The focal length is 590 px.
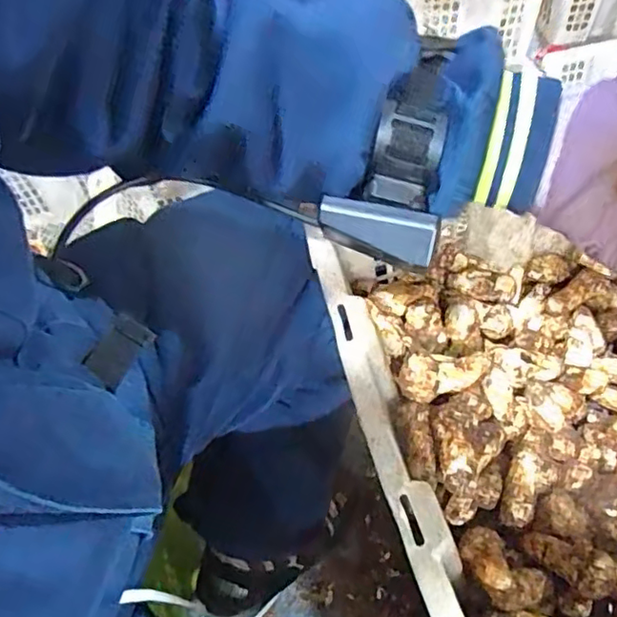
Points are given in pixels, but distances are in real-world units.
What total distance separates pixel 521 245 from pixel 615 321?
0.339 feet

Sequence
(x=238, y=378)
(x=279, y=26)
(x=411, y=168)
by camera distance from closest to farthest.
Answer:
(x=279, y=26), (x=411, y=168), (x=238, y=378)

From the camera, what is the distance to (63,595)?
200 millimetres

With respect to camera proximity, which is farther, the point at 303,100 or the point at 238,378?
the point at 238,378

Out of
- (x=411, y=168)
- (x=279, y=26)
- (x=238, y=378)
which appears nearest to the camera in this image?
(x=279, y=26)

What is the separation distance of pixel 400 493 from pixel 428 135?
0.183 metres

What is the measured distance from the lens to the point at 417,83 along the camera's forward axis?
1.004ft

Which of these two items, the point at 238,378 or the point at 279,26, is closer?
the point at 279,26

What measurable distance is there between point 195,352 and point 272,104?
0.727ft

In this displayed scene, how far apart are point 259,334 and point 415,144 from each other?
218 mm

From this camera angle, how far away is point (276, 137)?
31.5 cm

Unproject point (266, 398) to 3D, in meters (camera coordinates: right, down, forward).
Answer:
(-0.030, 0.081, 0.516)

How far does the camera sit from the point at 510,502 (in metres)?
0.348

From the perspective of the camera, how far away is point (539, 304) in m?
0.470

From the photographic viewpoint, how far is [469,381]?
37.3cm

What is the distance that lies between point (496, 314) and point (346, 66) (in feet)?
0.689

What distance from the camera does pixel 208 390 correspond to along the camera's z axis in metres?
0.463

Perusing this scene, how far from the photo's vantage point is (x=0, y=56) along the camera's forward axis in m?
0.246

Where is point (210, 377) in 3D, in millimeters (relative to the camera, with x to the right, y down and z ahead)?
(-69, 56, 468)

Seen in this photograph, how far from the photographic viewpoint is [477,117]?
0.975 ft

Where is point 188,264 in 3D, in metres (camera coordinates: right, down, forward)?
(-0.085, -0.029, 0.476)

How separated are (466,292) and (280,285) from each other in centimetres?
14.7
